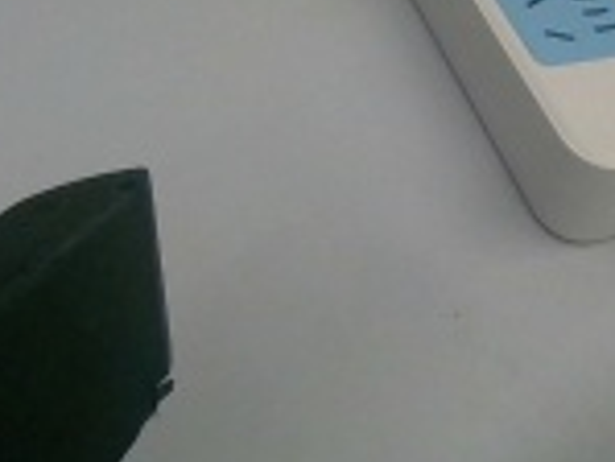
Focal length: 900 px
**How far is the spot at pixel (14, 39) from where the picture was taken?**
The z-distance from the camera to the spot at pixel (14, 39) is 24.5 cm.

**The spot at pixel (59, 121) from the spot at pixel (76, 336), distance?**
As the crow flies, the spot at pixel (59, 121) to the spot at pixel (76, 336) is 15.8 cm.

**How far back from the lens is the spot at pixel (80, 303)?**
The spot at pixel (80, 303) appears at a camera distance of 7.9 cm.

**Determine whether the spot at pixel (125, 332) or the spot at pixel (398, 59) is closer to the camera.**
Of the two, the spot at pixel (125, 332) and the spot at pixel (398, 59), the one nearest the camera is the spot at pixel (125, 332).

**How much distance lies between the spot at pixel (121, 101) and the spot at pixel (80, 303), point to point?**
A string stretched from the spot at pixel (121, 101) to the spot at pixel (80, 303) would measure 16.0 cm.

**How much distance lies between the spot at pixel (398, 59) and the spot at pixel (14, 39), point to point?**
From the spot at pixel (398, 59) to the spot at pixel (14, 39) it is 9.7 cm.

**Tell me the distance from the viewpoint to the spot at pixel (121, 101).**
By my estimate, the spot at pixel (121, 101) is 23.2 cm from the camera.

**How much depth separates the spot at pixel (76, 336) from the spot at pixel (59, 121)?**
Compared with the spot at pixel (76, 336), the spot at pixel (59, 121) is farther from the lens by 14.9 cm.

